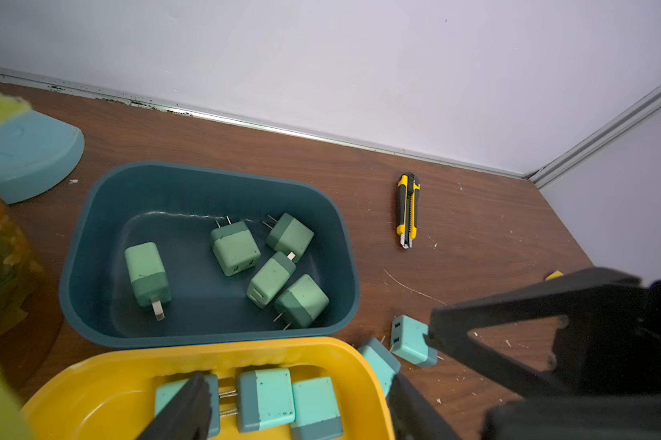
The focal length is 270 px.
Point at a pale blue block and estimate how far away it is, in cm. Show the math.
Location: (410, 348)
Edge pixels: (407, 360), (423, 323)
Size in pixels = √((423 − 407)² + (360 − 323)²) = 40 px
Real size ≈ 4.4 cm
Distance from the camera = focal length × real size ÷ size in pixels = 270 × 4.4 ÷ 40 = 29.7 cm
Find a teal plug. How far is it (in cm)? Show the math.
Location: (235, 248)
Edge pixels: (224, 225), (245, 269)
Size in pixels = √((245 − 224)² + (269 − 225)²) = 49 px
Real size ≈ 5.0 cm
Distance from the camera = focal length × real size ÷ size in pixels = 270 × 5.0 ÷ 49 = 27.6 cm
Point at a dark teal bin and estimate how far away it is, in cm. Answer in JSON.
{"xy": [163, 203], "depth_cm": 30.0}
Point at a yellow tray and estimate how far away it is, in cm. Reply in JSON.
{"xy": [93, 406], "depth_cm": 20.2}
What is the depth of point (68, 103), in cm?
35.6
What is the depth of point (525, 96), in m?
0.515
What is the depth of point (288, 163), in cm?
42.9
